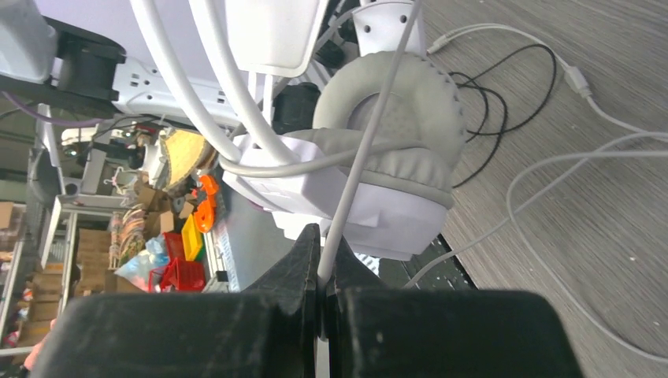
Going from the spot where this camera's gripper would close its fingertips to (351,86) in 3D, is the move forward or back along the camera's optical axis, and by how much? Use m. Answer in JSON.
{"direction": "forward", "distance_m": 0.076}

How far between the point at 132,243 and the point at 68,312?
3.560 metres

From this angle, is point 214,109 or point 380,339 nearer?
point 380,339

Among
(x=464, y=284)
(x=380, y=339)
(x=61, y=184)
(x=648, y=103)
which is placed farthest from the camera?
(x=61, y=184)

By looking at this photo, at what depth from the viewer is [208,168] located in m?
0.936

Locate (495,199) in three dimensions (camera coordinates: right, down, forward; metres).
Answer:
(0.180, 0.007, 0.370)

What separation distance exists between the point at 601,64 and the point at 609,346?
0.824 ft

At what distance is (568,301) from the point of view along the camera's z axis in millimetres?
306

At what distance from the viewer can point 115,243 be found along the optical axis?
10.594 feet

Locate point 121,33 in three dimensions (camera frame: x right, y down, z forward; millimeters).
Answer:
(-380, -292, 615)

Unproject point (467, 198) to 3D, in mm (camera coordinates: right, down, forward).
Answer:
(160, 6, 395)

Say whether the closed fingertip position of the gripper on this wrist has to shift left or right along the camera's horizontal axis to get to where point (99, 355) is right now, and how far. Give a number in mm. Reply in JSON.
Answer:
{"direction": "left", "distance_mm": 18}

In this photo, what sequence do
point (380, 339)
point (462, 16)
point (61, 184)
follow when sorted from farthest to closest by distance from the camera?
point (61, 184), point (462, 16), point (380, 339)

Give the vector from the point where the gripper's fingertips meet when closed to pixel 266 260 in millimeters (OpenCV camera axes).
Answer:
(-125, 118, 542)

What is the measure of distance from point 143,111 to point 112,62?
0.215 feet

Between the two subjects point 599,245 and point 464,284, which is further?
point 464,284

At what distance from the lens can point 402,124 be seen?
200mm

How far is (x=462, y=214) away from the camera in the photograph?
0.397 m

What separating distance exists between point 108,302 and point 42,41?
0.452m

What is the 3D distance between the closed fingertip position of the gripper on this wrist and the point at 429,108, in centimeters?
10.4

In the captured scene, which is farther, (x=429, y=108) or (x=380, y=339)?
(x=429, y=108)

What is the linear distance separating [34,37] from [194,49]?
0.377 meters

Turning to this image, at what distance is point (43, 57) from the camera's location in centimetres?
35.8

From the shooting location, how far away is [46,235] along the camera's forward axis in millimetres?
658

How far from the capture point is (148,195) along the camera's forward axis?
3267mm

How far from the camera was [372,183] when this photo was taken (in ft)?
0.479

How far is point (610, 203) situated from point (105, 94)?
0.550 metres
